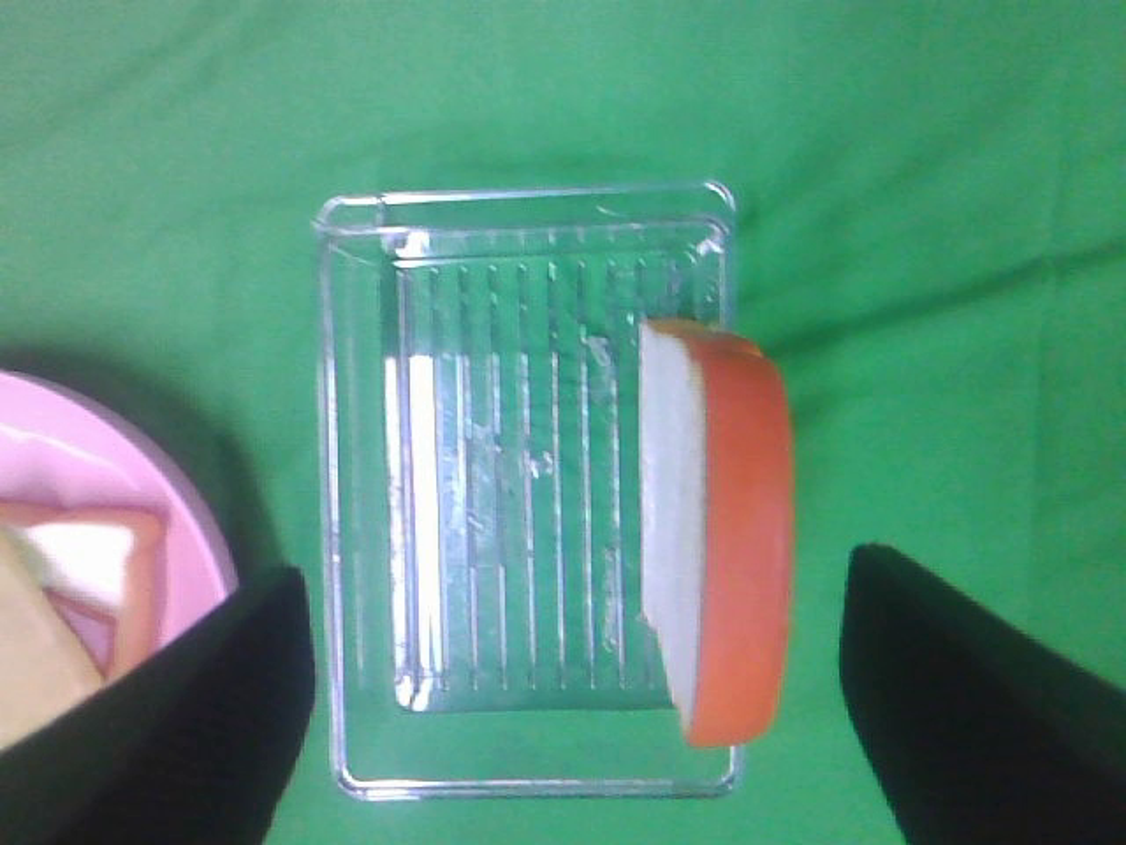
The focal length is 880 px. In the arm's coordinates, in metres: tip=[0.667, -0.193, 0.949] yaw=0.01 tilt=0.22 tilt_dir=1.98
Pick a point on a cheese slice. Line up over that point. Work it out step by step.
Cheese slice: at (48, 673)
Where the gripper would land: (599, 385)
Gap right in the image ~ -0.188 m
Gap up in the image ~ -0.097 m
Image right, in the arm's axes = (cos(yaw), sin(yaw)) = (cos(0.01), sin(0.01)) = (1.000, 0.010)
Image up, in the arm's axes = (-sin(yaw), cos(yaw)) = (-0.010, 1.000)
Move = gap right * image right + gap up * image up = -0.188 * (1.000, 0.010) + (-0.097) * (-0.010, 1.000) = (-0.187, -0.099) m
New position = tip + move = (0.667, -0.193) + (-0.187, -0.099) = (0.480, -0.292) m
Length of the move = sqrt((-0.187)**2 + (-0.099)**2) = 0.212 m
Lined up before moving (within 0.02 m)? 0.212 >= 0.02, so no
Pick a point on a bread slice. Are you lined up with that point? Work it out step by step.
Bread slice: at (716, 462)
Where the gripper would land: (599, 385)
Gap right in the image ~ 0.029 m
Gap up in the image ~ 0.005 m, after correcting for the viewing angle (in raw pixels, the point is below the landing spot)
Image right, in the arm's axes = (cos(yaw), sin(yaw)) = (cos(0.01), sin(0.01)) = (1.000, 0.010)
Image up, in the arm's axes = (-sin(yaw), cos(yaw)) = (-0.010, 1.000)
Move = gap right * image right + gap up * image up = 0.029 * (1.000, 0.010) + 0.005 * (-0.010, 1.000) = (0.029, 0.005) m
New position = tip + move = (0.667, -0.193) + (0.029, 0.005) = (0.696, -0.188) m
Length of the move = sqrt(0.029**2 + 0.005**2) = 0.029 m
Lined up (within 0.02 m)? 0.029 >= 0.02, so no
